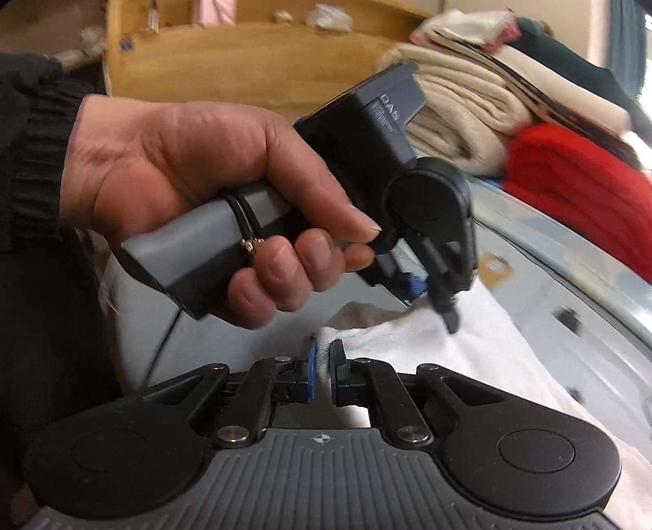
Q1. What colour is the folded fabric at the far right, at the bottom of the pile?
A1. The folded fabric there is bright red.

Q2. Which of these two is further from the camera: the red knit at pixel [579, 196], the spot at [231, 385]?
A2. The red knit at pixel [579, 196].

Q3. camera to the spot at [433, 184] distance pls
A rough figure will do.
A3. ~6 inches.

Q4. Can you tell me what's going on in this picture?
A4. A hand holds a dark handheld device above a black two-jawed gripper, with a white cloth and a stack of folded fabrics behind it.

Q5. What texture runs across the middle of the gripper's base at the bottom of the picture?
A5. Parallel raised ridges

